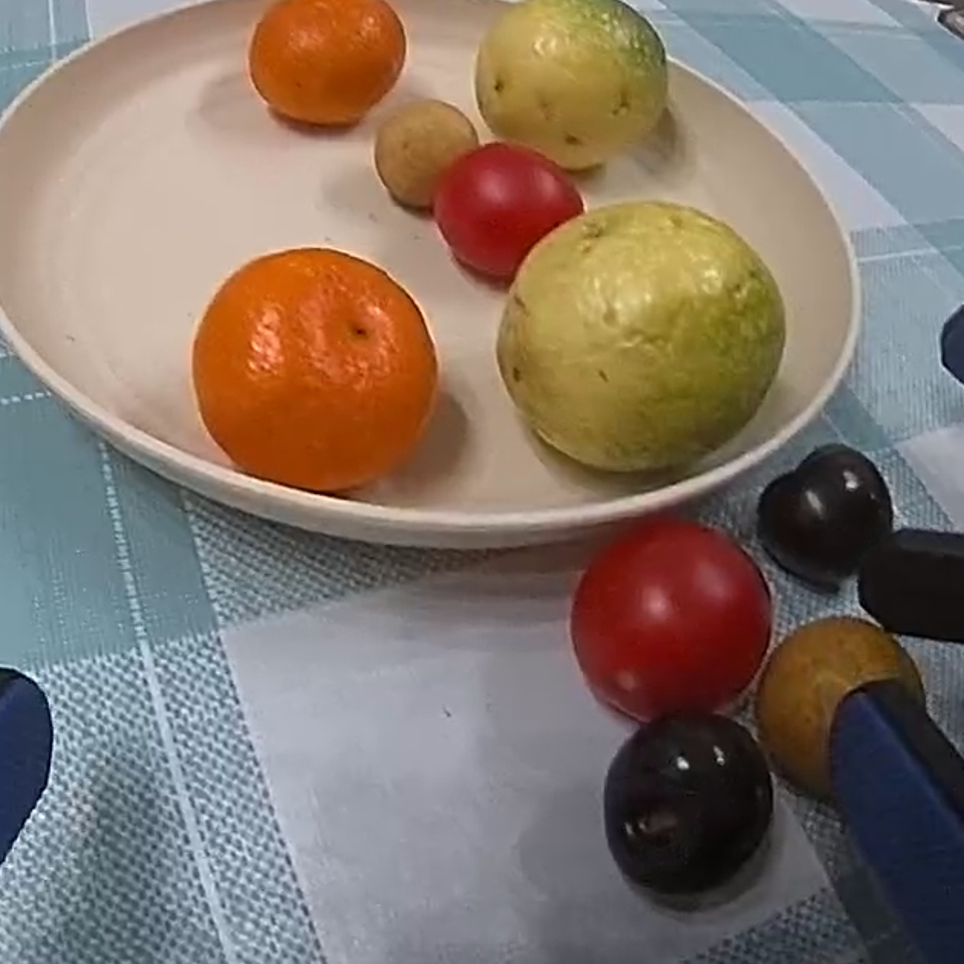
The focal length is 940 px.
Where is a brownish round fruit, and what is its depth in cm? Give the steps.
Location: (423, 135)
Opposite edges: (387, 189), (452, 105)
Apparent size = sqrt((452 - 387)^2 + (189 - 105)^2) = 106 px
Actual size: about 2.5 cm
Distance = focal length * actual size / apparent size = 940 * 2.5 / 106 = 22.2 cm
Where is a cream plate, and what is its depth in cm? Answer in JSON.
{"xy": [133, 176], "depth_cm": 21.9}
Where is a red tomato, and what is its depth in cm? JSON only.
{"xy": [669, 611], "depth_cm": 12.9}
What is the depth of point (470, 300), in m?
0.204
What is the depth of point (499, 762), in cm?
13.7
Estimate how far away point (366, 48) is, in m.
0.226
